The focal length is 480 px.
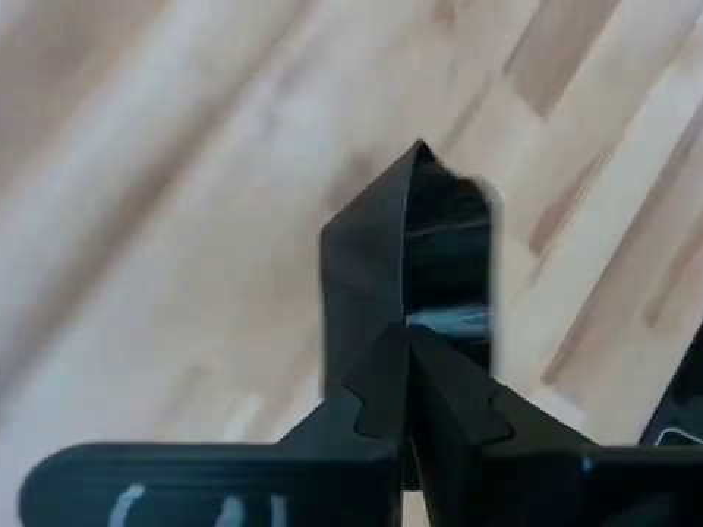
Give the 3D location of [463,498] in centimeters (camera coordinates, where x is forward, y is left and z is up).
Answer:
(6.4, -1.5, -3.2)

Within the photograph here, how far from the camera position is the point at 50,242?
0.630ft

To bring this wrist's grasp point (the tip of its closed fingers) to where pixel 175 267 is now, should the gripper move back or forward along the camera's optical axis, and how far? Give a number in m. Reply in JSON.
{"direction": "forward", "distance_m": 0.098}

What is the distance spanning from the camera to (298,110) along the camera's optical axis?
220 mm

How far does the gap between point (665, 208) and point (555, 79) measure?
0.376ft

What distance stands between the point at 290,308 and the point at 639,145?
235 mm

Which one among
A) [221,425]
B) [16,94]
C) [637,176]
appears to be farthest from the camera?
[637,176]

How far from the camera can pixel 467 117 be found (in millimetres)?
248

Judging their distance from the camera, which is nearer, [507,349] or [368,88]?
[368,88]

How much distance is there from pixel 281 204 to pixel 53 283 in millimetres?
98

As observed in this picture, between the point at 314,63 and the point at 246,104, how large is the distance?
0.123ft

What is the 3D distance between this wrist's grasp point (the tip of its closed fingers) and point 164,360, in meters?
0.139

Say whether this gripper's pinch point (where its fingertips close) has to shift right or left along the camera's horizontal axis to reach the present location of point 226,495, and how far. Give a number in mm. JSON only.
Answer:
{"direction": "left", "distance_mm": 23}

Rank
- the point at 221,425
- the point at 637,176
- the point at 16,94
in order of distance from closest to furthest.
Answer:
the point at 16,94 < the point at 221,425 < the point at 637,176

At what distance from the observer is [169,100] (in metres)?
0.203

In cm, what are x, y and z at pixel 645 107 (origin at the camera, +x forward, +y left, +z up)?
(28.6, -18.2, 9.7)

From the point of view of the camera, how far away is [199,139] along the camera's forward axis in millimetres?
208

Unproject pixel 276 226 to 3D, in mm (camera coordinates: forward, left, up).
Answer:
(220, 35, 17)

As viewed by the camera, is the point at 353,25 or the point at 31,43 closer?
the point at 31,43

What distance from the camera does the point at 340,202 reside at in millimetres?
229

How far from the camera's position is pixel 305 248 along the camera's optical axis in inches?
8.85

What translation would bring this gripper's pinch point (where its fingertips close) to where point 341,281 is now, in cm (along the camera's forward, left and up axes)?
(4.2, 1.7, 1.4)

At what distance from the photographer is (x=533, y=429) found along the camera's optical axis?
0.061 m

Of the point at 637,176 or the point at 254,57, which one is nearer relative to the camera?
the point at 254,57

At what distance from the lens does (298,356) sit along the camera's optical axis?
22.6 cm

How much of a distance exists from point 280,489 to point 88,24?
0.217 metres

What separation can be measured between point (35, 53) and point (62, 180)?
0.162 feet
